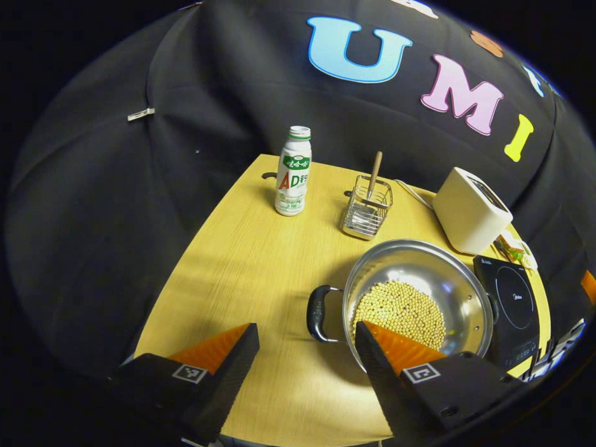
**Question:** Sweeping the small bottle located at (294,158) closer to the white toaster: fingers go on which side of the small bottle located at (294,158), left or right, in the camera view?
**Answer:** left

**Question:** If this photo is mirrored horizontally, which side of the white toaster will the small bottle located at (294,158) be on, left or right?
**Answer:** right

